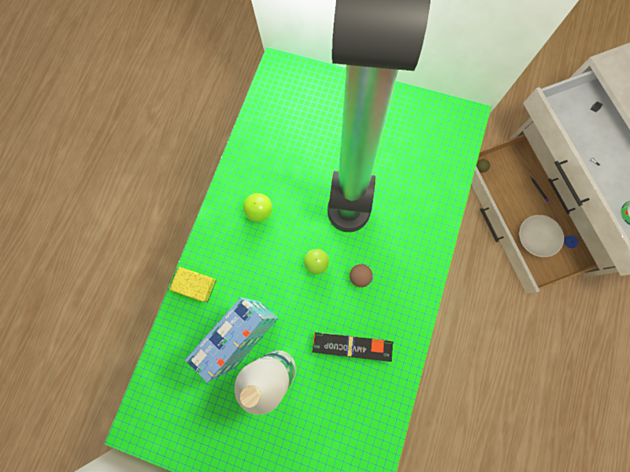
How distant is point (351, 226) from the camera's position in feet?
2.992

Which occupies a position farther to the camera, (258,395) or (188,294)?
(188,294)

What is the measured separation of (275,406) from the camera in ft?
2.106

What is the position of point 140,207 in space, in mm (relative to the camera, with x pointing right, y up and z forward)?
(-765, 126, 1628)

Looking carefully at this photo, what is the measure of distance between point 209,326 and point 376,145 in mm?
605

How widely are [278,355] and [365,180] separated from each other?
1.342 ft

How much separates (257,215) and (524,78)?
4.914 ft

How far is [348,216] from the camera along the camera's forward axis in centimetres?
87.9

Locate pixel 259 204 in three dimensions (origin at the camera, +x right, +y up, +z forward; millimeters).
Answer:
(-135, 77, 902)

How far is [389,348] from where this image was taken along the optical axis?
844mm

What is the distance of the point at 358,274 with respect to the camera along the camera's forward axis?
2.840 ft

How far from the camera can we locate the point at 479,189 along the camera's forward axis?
1524 millimetres

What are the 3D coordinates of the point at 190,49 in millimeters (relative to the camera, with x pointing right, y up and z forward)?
(-602, 898, 1792)

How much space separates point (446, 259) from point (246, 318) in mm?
514

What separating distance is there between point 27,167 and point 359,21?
189.9 centimetres

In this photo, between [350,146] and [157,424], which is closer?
[350,146]

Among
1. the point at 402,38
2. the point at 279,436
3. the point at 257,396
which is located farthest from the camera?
the point at 279,436

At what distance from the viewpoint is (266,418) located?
859 mm

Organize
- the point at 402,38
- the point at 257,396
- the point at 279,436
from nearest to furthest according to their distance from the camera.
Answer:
the point at 402,38 < the point at 257,396 < the point at 279,436

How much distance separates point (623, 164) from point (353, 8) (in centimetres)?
120.1

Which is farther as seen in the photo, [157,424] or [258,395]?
[157,424]

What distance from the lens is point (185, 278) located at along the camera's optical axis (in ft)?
2.950

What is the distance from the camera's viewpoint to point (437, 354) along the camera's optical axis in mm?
1446
